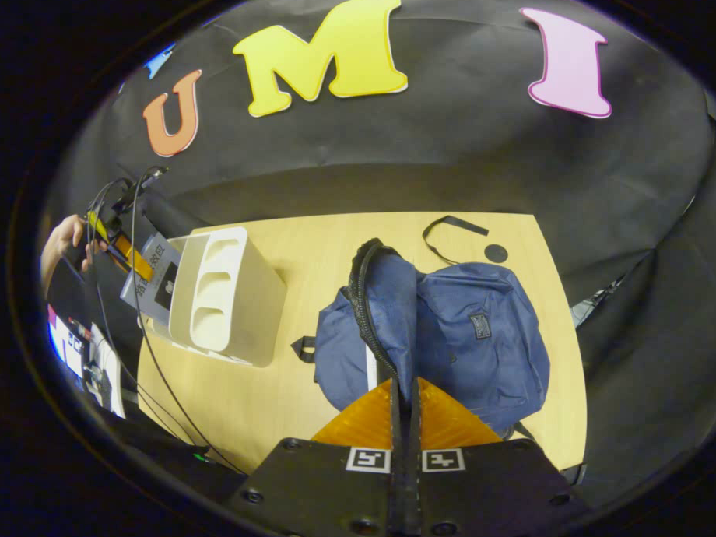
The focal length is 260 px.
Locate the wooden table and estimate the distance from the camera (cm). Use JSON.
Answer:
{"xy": [276, 393], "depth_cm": 41.9}

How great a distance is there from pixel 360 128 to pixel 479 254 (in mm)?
405

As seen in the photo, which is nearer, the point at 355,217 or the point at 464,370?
the point at 464,370

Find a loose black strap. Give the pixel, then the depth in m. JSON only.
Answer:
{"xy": [473, 228], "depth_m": 0.564}

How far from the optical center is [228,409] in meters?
0.409

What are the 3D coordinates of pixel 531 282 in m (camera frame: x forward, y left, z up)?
(0.443, -0.366, -0.032)

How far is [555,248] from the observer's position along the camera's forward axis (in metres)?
0.551

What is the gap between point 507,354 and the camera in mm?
332

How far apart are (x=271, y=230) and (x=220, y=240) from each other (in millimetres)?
287

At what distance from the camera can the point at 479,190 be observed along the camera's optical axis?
51.0 centimetres

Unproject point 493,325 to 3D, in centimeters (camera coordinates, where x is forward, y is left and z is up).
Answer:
(36.9, -22.6, -11.1)

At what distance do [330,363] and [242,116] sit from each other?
0.631 metres

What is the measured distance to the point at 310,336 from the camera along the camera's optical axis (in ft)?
1.555

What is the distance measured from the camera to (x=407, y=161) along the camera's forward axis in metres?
0.474

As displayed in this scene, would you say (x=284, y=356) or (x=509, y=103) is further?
(x=284, y=356)

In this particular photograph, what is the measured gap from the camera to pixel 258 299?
1.473 feet

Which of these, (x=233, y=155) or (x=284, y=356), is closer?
(x=284, y=356)

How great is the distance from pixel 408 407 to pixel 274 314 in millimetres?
442

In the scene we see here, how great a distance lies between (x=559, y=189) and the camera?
417 millimetres
